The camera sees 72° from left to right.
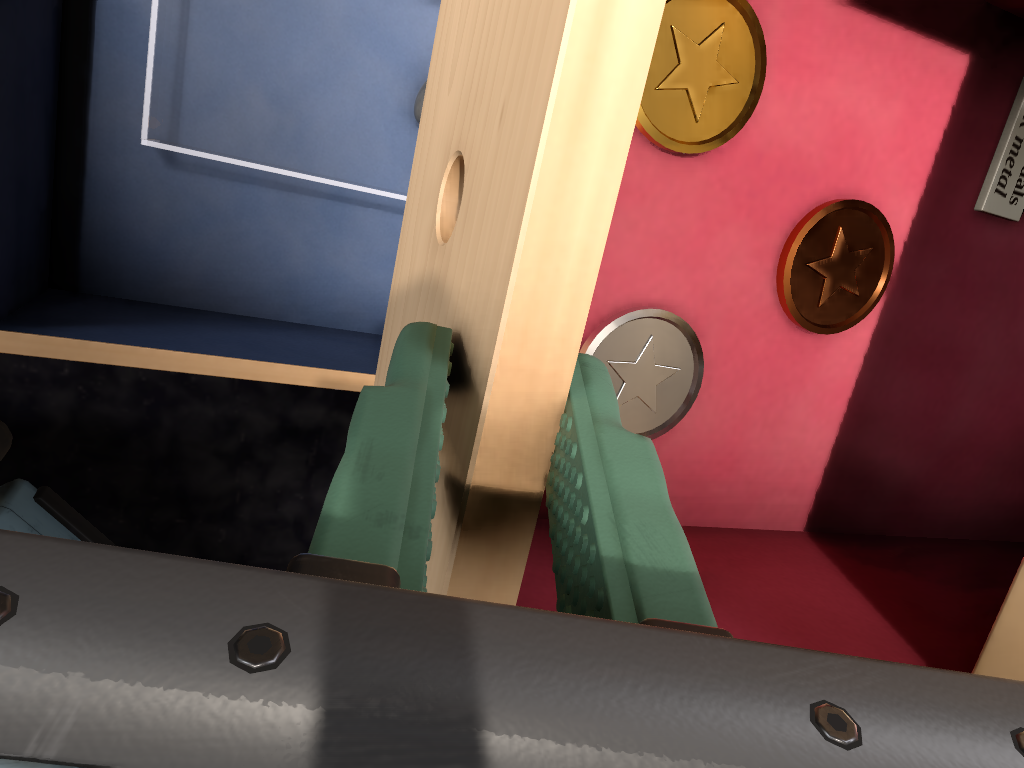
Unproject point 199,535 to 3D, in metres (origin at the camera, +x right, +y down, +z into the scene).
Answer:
(-0.469, 0.228, 1.056)

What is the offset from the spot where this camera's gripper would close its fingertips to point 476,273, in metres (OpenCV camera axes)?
(-0.004, -0.021, -0.012)

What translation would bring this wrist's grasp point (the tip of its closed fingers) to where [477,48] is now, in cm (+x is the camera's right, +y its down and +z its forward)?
(-0.5, -7.5, 0.7)

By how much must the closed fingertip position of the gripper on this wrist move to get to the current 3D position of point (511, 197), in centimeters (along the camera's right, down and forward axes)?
(0.3, -3.2, -2.6)

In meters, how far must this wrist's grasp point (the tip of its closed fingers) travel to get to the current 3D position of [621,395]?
0.103

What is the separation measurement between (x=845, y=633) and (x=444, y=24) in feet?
0.725

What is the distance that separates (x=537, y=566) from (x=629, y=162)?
5.22 inches

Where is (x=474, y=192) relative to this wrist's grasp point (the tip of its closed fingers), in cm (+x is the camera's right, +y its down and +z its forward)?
(-0.5, -3.9, -0.4)

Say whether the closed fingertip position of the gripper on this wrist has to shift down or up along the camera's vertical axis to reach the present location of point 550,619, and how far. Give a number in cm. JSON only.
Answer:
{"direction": "down", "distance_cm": 2.3}

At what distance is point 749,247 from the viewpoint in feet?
0.821

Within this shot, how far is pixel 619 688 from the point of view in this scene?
0.200 ft

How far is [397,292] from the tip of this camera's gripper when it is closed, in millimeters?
73

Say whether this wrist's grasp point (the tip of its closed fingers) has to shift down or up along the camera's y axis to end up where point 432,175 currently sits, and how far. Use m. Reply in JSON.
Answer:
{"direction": "up", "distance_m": 0.054}

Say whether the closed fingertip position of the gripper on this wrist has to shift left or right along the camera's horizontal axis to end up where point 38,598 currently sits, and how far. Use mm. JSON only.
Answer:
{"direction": "left", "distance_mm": 34}

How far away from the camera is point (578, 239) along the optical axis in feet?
0.406

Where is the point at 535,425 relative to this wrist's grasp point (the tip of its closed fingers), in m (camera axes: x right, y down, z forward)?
(0.008, 0.009, -0.020)

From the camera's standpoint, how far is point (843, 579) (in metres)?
0.265

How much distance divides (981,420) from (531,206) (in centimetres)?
29.1

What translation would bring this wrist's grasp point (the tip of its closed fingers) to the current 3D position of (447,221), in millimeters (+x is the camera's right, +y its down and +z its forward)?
(-13, -40, 25)

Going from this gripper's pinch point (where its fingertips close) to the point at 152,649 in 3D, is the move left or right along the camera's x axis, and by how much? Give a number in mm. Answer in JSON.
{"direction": "left", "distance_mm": 24}
